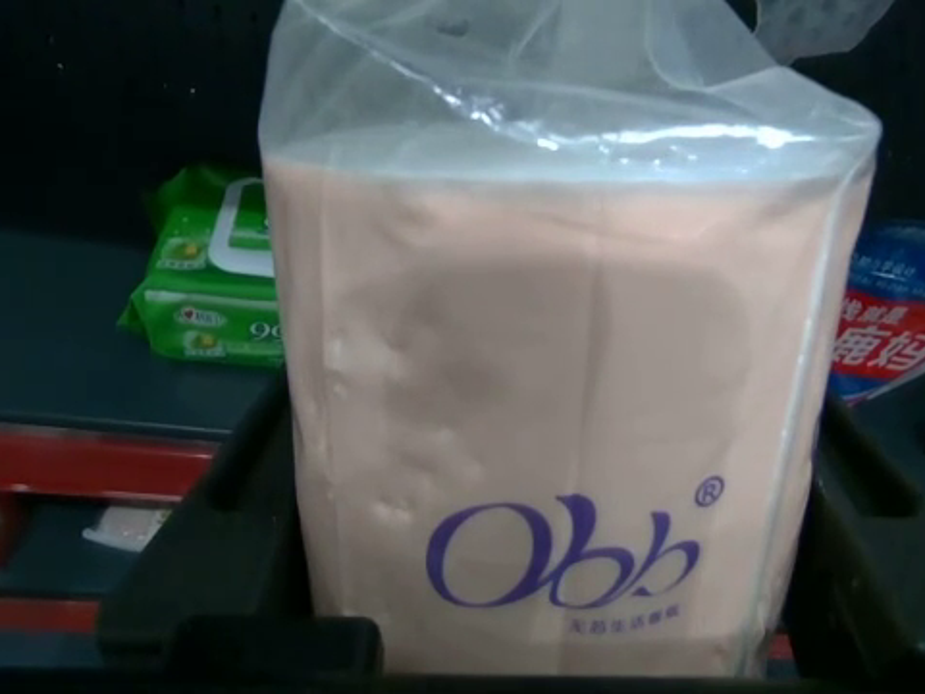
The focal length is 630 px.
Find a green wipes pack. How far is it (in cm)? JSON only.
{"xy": [203, 307], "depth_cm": 34.7}
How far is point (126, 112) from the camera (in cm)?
36.5
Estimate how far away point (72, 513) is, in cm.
70.7
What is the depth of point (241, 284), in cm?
34.7
